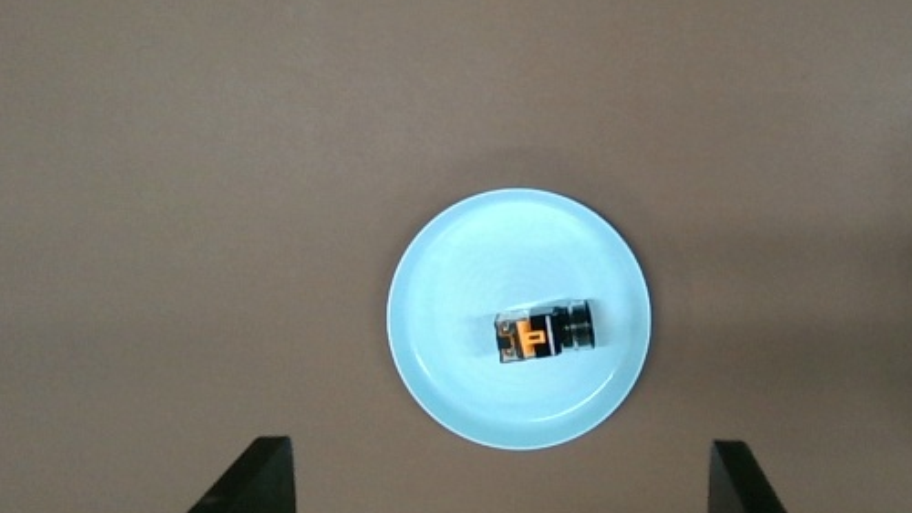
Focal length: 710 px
1. The blue plate seen at column 506, row 249: nearer than 800 mm to the end effector's fingertips? Yes or no?
yes
